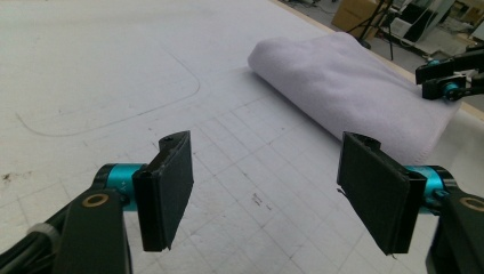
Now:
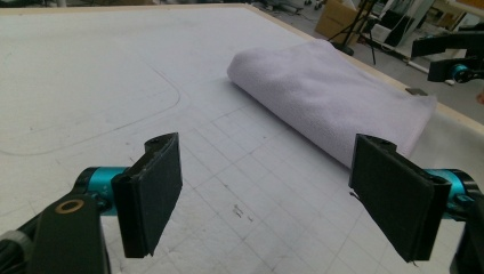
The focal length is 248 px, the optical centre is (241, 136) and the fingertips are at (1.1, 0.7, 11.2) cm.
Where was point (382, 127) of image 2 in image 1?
[406, 122]
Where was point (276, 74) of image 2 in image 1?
[299, 64]
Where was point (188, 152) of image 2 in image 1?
[208, 140]
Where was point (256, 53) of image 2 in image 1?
[278, 42]
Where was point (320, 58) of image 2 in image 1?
[342, 51]
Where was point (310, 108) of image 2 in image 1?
[334, 98]
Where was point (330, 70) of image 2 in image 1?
[353, 63]
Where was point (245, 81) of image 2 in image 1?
[267, 70]
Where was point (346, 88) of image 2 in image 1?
[368, 82]
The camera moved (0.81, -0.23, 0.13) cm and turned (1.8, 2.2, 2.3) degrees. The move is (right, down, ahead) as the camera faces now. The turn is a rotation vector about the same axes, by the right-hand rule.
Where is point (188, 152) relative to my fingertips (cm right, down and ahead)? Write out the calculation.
In image 1: (208, 140)
Lens distortion: small, but there's too little parallax to triangulate reliably
Estimated depth ≈ 19.0 cm
Right of the camera = (x - centre x) × depth / focal length = (188 - 241) × 19.0 / 248 = -4.1 cm
Down from the camera = (y - centre y) × depth / focal length = (152 - 136) × 19.0 / 248 = 1.2 cm
From the fingertips = (right, down, depth) - fingertips = (-4.1, 1.2, 19.0) - (1.1, 0.7, 11.2) = (-5.2, 0.5, 7.8) cm
If I closed now, would that point be between the fingertips? no
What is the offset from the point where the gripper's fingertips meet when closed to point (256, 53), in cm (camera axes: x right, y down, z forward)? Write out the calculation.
In image 1: (278, 42)
Lens distortion: small
With the camera's turn undone = (278, 42) rotated by (-1.8, -2.2, -2.3) degrees = (264, 50)
Parallax in x = 264 - 256 = 8 px, too small to triangulate
Estimated depth ≈ 26.5 cm
Right of the camera = (x - centre x) × depth / focal length = (256 - 241) × 26.5 / 248 = 1.6 cm
Down from the camera = (y - centre y) × depth / focal length = (53 - 136) × 26.5 / 248 = -8.9 cm
From the fingertips = (right, down, depth) - fingertips = (1.6, -8.9, 26.5) - (1.1, 0.7, 11.2) = (0.5, -9.6, 15.3) cm
If I closed now, would that point be between the fingertips? no
